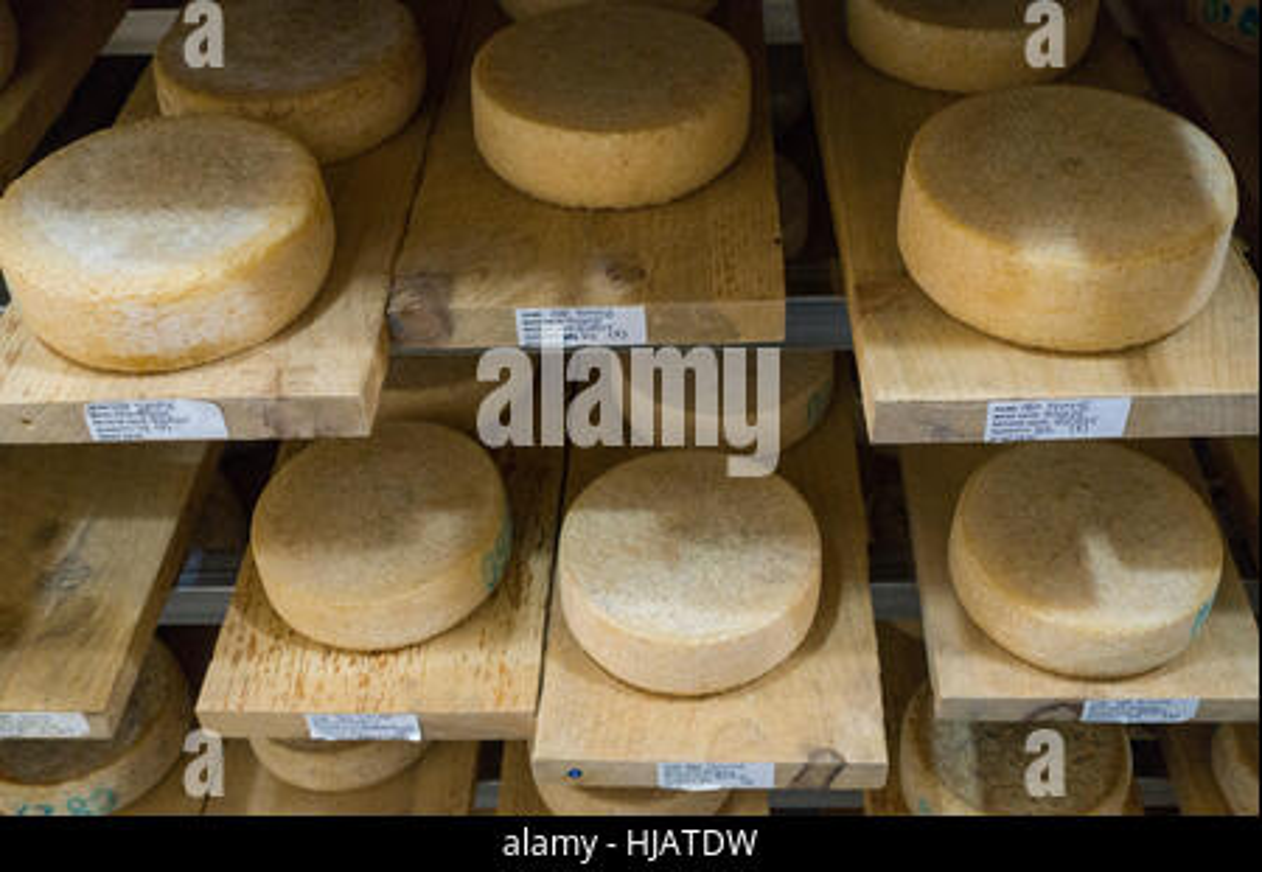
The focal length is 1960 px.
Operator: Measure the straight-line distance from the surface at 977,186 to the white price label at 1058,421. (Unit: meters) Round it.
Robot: 0.2
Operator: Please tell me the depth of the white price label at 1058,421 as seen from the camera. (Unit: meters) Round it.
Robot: 1.3
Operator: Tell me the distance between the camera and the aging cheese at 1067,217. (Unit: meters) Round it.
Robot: 1.3
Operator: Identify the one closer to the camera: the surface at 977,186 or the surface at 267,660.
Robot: surface at 977,186
